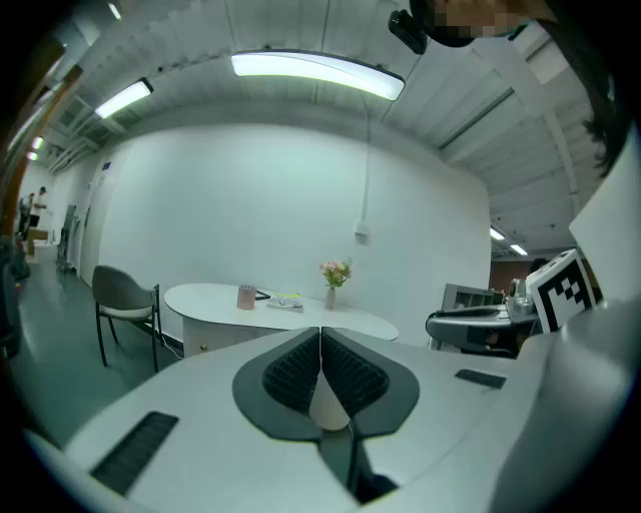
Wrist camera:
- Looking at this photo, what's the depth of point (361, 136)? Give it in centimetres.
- Roughly 124.4 centimetres
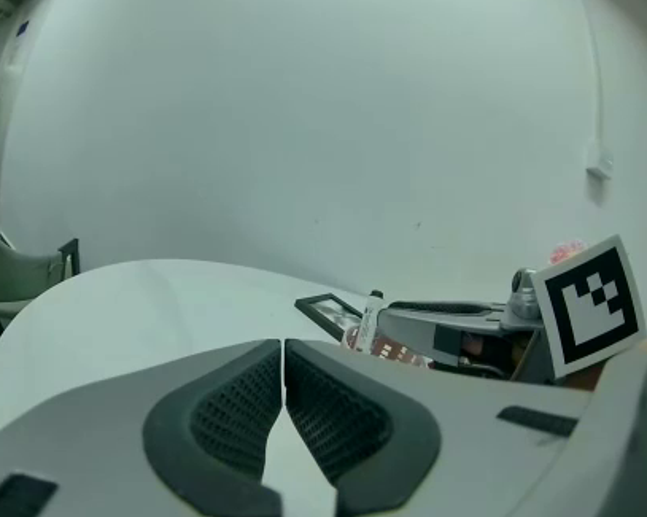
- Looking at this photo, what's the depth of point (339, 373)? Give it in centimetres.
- Roughly 8.4 centimetres
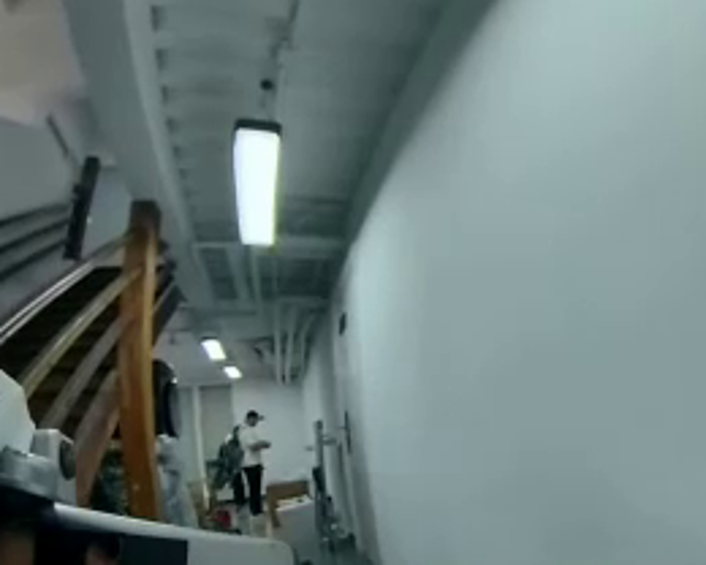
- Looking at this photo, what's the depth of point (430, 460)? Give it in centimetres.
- Roughly 145.4 centimetres
